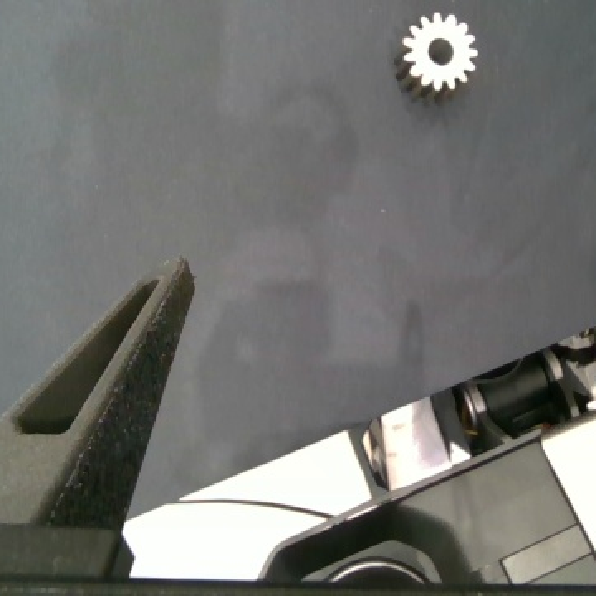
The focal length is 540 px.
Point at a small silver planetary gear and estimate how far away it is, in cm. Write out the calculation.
Position in the image: (434, 65)
Edge pixels: (407, 49), (474, 64)
Apparent size = sqrt((474 - 407)**2 + (64 - 49)**2) = 69 px
True size ~ 3.9 cm
Distance from the camera = focal length * true size / apparent size = 540 * 3.9 / 69 = 30.5 cm
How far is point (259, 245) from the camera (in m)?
0.314
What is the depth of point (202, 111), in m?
0.305
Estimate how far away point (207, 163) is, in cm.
30.7
